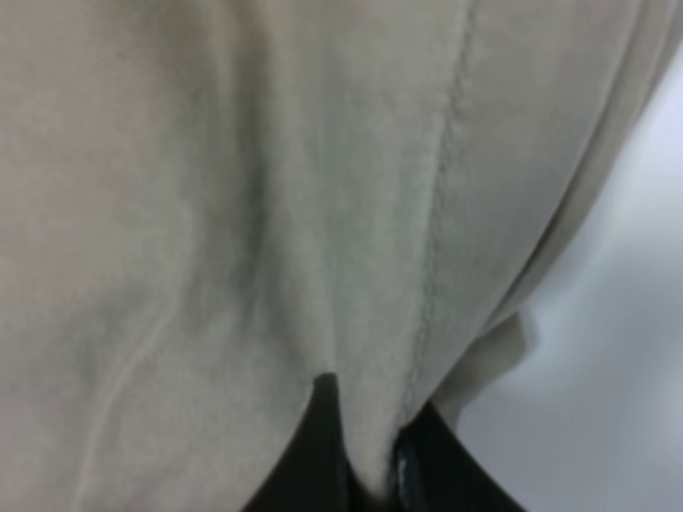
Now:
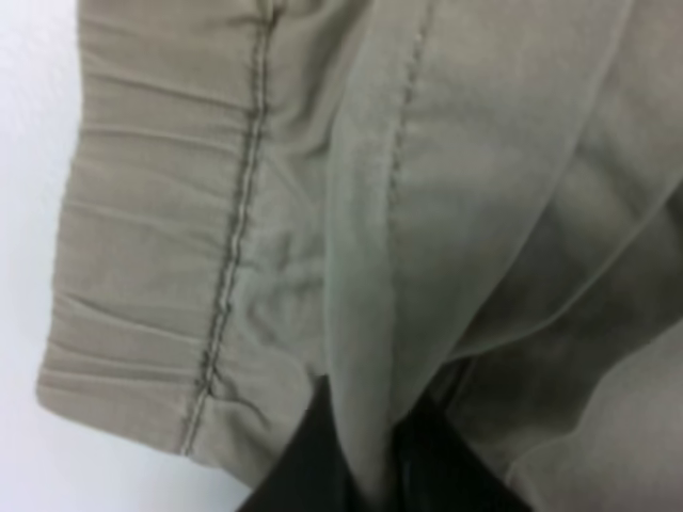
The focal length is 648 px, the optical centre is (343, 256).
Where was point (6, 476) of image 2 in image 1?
out of view
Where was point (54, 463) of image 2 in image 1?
out of view
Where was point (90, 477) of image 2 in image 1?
out of view
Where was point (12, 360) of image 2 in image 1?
out of view
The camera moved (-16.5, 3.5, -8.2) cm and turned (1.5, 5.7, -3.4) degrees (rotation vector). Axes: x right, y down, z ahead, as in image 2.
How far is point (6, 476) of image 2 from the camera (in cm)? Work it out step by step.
In image 1: out of view, so can't triangulate
Depth by eye ≈ 19.4 cm
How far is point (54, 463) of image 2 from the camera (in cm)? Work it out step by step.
In image 1: out of view, so can't triangulate
Depth by eye ≈ 19.7 cm
